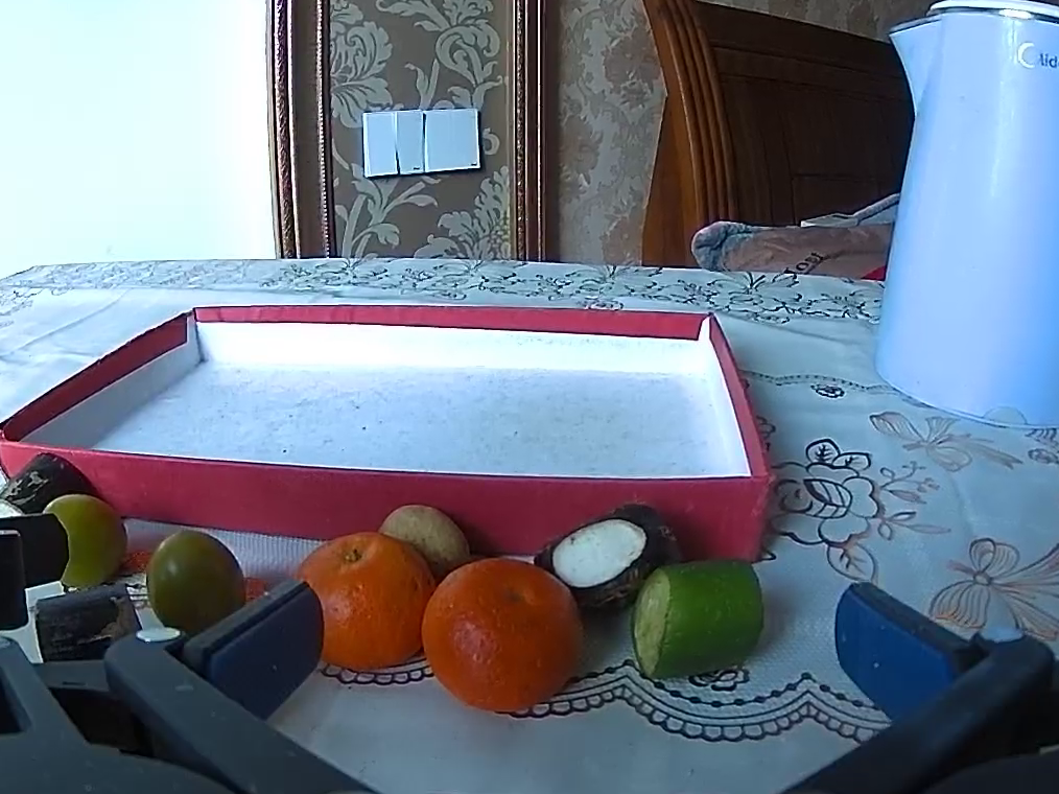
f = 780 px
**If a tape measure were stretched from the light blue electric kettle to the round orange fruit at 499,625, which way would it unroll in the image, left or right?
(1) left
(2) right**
1

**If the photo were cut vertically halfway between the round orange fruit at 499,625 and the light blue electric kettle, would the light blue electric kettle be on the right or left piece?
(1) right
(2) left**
1

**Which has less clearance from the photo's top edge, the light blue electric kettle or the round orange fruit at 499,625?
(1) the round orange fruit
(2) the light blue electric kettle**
2

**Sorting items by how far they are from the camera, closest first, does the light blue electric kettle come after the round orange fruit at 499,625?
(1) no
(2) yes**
2

